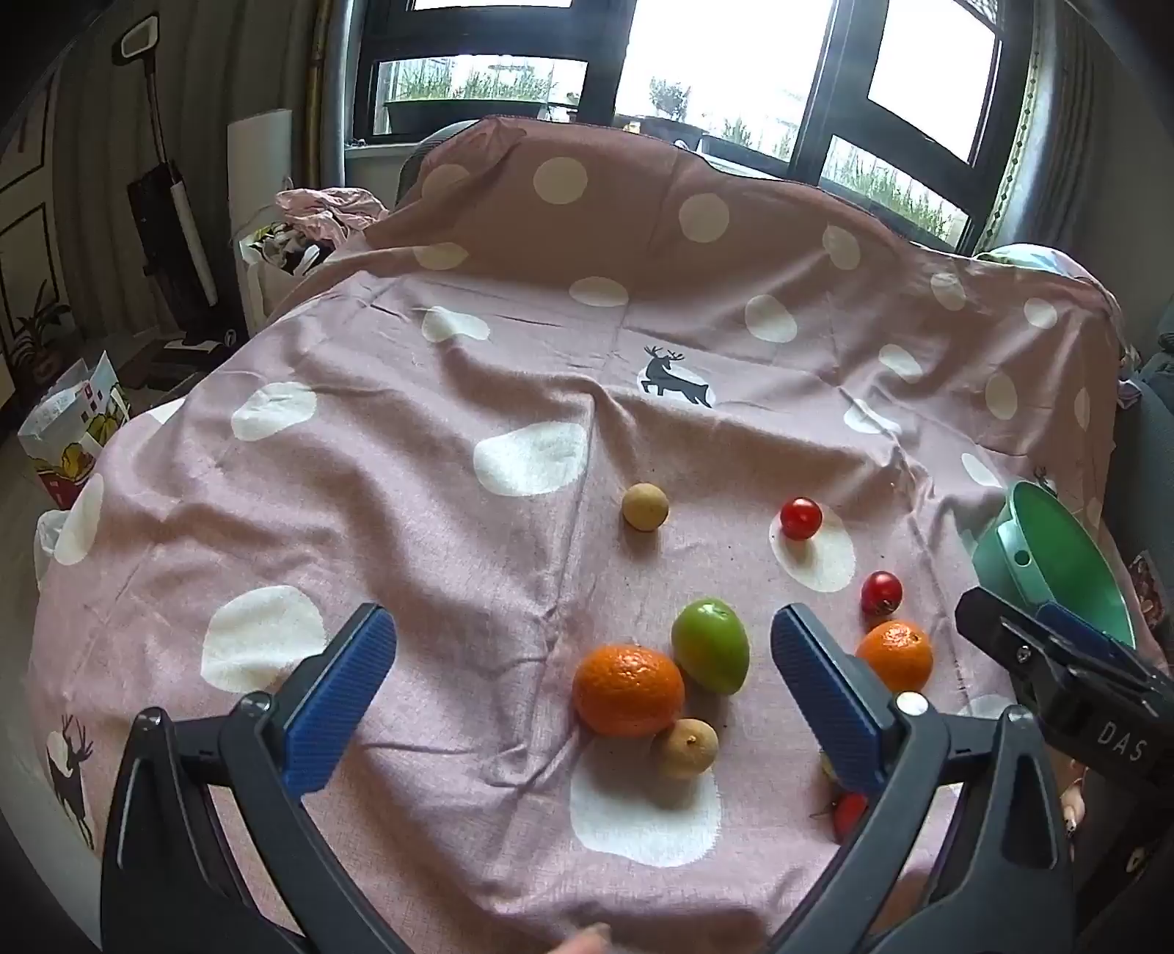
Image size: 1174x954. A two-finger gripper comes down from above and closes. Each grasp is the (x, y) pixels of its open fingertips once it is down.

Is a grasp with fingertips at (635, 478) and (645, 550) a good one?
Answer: Yes

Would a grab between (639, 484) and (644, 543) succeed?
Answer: Yes

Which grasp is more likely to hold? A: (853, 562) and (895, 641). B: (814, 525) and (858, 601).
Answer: A

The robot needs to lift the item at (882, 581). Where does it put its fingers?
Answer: [[850, 572], [895, 630]]

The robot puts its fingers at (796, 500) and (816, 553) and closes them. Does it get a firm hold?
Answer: Yes

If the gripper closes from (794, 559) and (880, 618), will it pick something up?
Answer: No

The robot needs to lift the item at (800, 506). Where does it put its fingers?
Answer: [[752, 495], [839, 550]]

